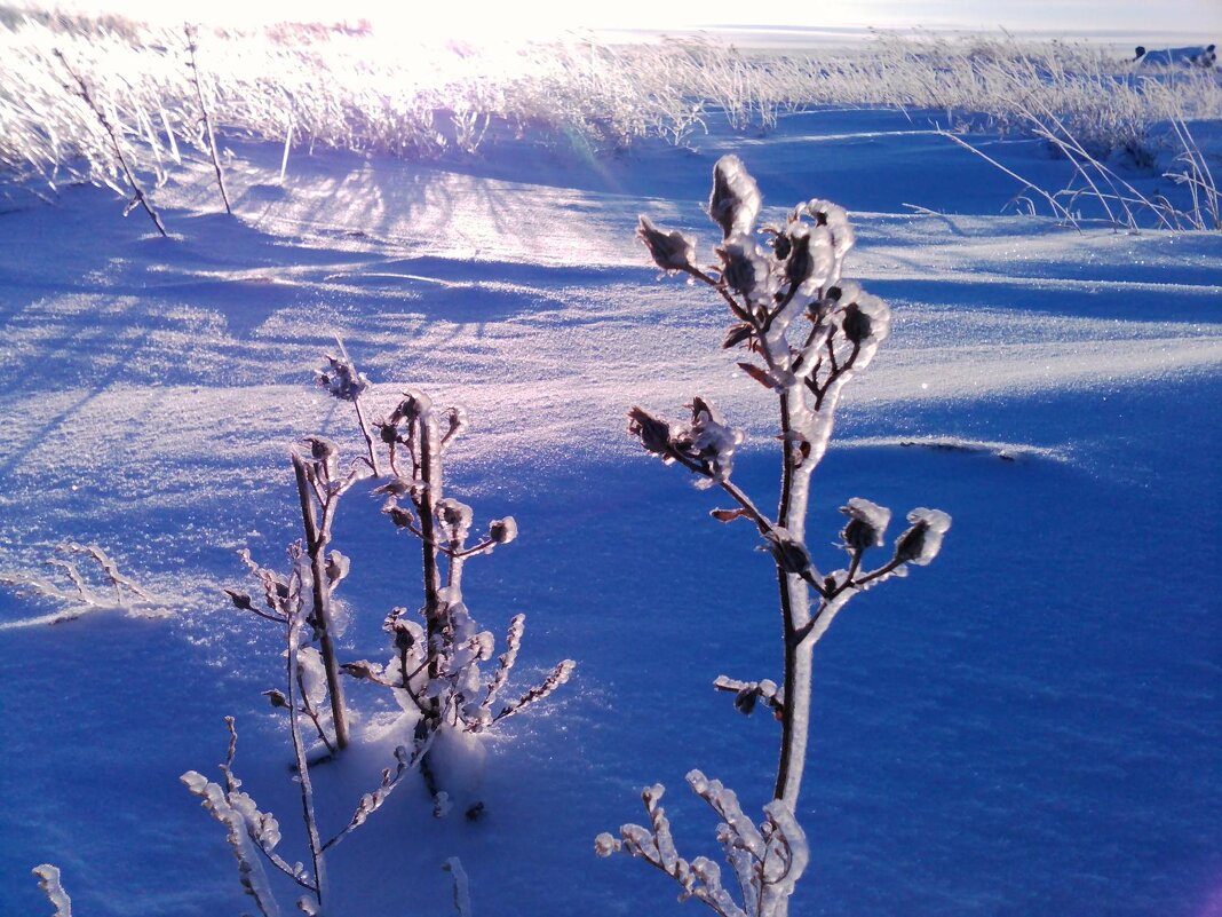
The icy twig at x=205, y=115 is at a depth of 229 cm.
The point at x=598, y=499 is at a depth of 90 cm.
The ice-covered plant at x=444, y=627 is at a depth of 62 cm.
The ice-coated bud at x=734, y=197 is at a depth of 43 cm.
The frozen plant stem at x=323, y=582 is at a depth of 63 cm.
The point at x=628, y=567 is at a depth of 81 cm.
